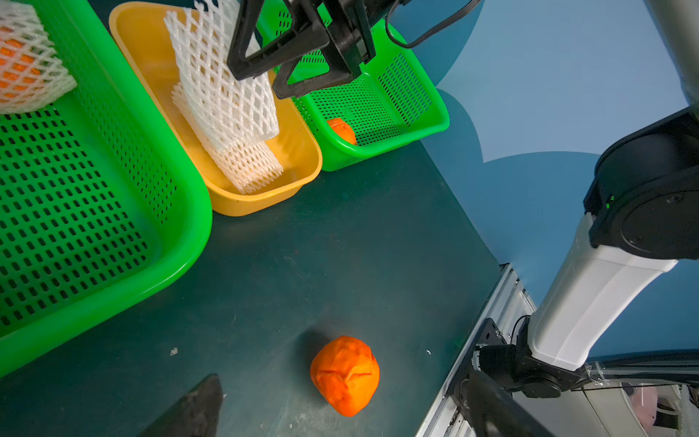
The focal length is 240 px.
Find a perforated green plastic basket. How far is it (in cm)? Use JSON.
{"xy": [391, 106], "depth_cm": 55.8}
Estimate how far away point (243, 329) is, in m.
0.267
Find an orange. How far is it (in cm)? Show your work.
Location: (343, 366)
Edge pixels: (322, 394), (372, 354)
Span in pixels = sqrt((372 - 322)^2 + (394 - 354)^2) = 64 px
Real span: about 6.5 cm
Depth = focal length * real span / span in pixels = 240 * 6.5 / 64 = 24.4 cm
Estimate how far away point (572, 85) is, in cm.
43.7
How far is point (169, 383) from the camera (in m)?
0.221
